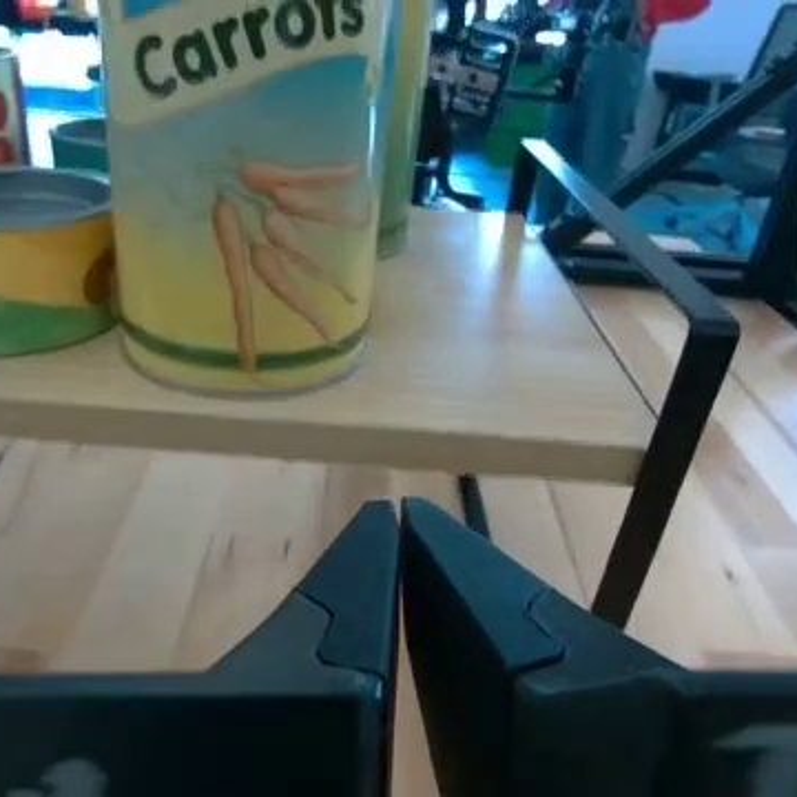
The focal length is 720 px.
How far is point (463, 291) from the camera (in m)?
0.237
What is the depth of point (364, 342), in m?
0.185
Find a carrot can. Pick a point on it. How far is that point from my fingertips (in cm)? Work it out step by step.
Where the fingertips would meet: pixel (396, 531), depth ≈ 11.0 cm
Carrot can: pixel (246, 120), depth ≈ 13.6 cm
Ahead = object depth − fingertip depth = 13.6 − 11.0 = 2.6 cm
Right of the fingertips ≈ -2.6 cm
Down from the fingertips ≈ -7.3 cm
Distance = √(ahead² + right² + down²) = √(2.6² + (-2.6)² + (-7.3)²) = 8.2 cm
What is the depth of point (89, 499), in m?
0.348
